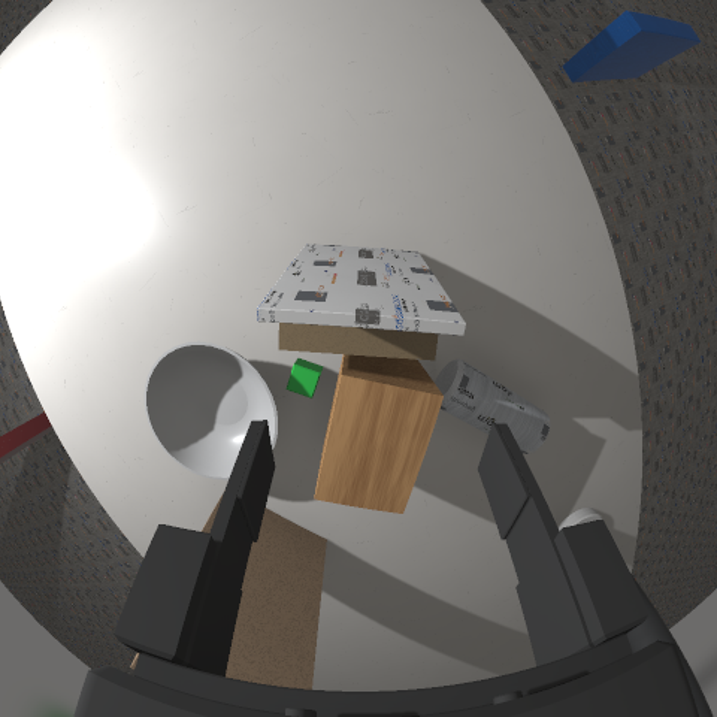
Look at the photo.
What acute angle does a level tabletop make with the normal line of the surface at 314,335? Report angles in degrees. 90
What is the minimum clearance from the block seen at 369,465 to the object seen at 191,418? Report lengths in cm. 4.6
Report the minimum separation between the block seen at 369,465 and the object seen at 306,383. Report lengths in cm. 1.7
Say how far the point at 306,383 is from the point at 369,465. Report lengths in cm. 10.9
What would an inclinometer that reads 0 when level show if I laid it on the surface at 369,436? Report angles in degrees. 0
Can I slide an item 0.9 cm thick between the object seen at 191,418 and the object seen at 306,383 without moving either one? yes
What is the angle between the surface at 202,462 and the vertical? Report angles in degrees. 25
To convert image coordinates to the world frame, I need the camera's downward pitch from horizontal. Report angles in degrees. 76
